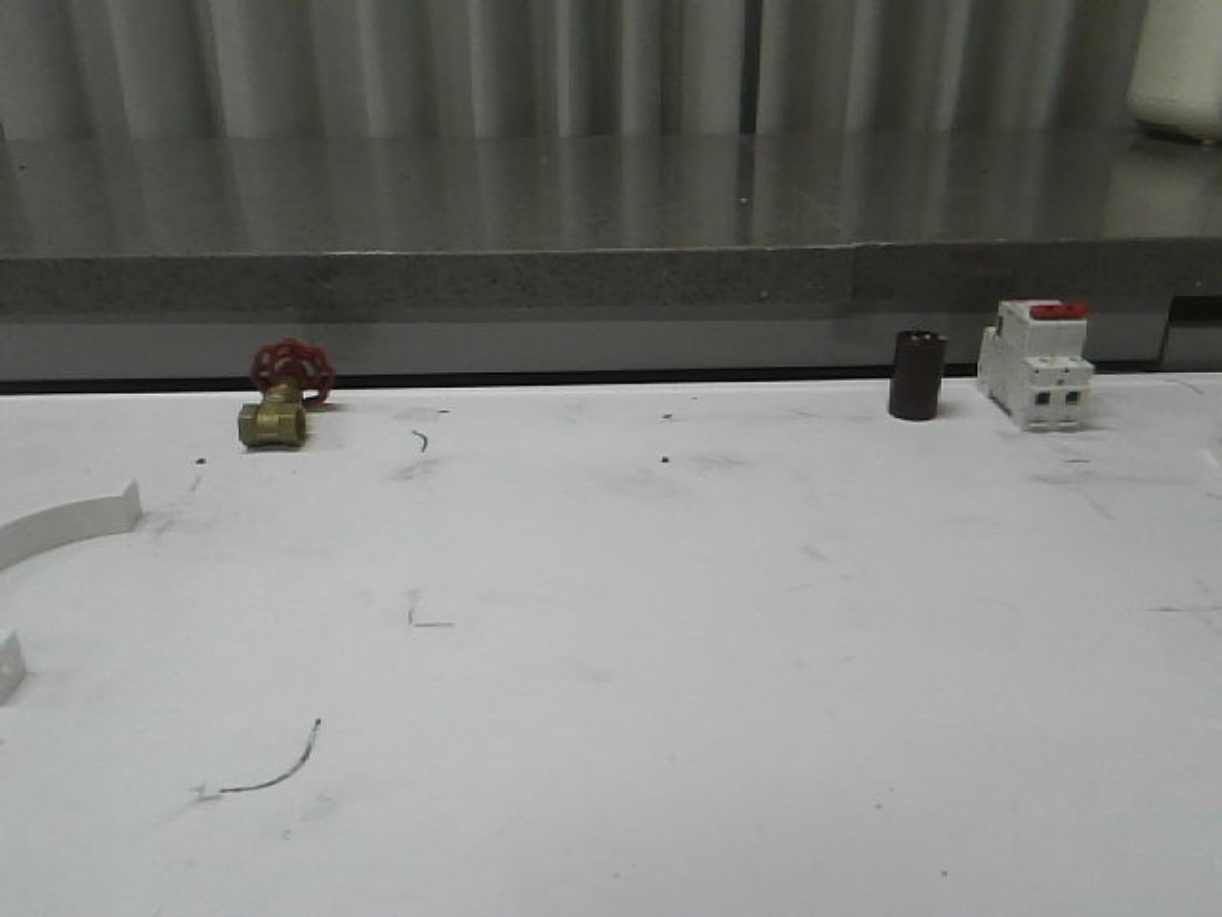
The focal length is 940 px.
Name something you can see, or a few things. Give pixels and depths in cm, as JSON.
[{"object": "dark brown cylindrical coupling", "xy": [919, 358], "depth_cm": 57.5}, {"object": "brass valve red handwheel", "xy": [293, 377], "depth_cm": 60.0}, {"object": "white container background", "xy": [1177, 62], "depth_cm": 101.4}, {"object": "grey stone counter", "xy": [188, 256], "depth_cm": 62.4}]
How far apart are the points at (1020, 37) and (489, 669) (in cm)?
121.7
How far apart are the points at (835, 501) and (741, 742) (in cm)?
19.6
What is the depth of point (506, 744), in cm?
33.8
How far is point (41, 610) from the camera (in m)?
0.418
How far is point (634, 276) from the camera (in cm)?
62.4
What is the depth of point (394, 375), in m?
0.665
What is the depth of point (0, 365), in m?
0.660
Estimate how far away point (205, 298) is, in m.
0.629
